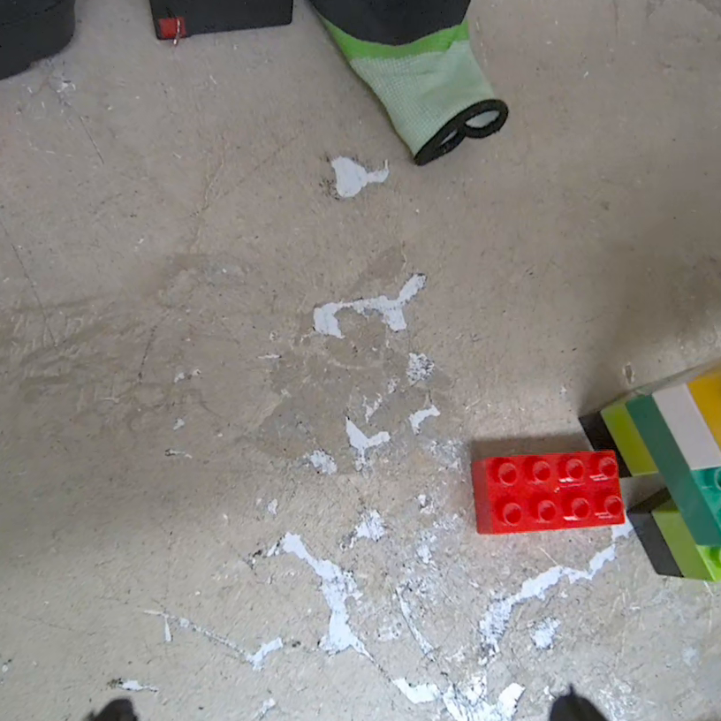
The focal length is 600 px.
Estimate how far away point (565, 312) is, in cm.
30.7
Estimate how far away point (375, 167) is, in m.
0.304
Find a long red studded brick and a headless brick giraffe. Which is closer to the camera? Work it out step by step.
Long red studded brick: pixel (547, 489), depth ~ 26.5 cm
Headless brick giraffe: pixel (699, 464), depth ~ 22.0 cm
Comparison: 22.0 < 26.5
Closer to the camera: headless brick giraffe
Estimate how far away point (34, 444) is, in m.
0.251
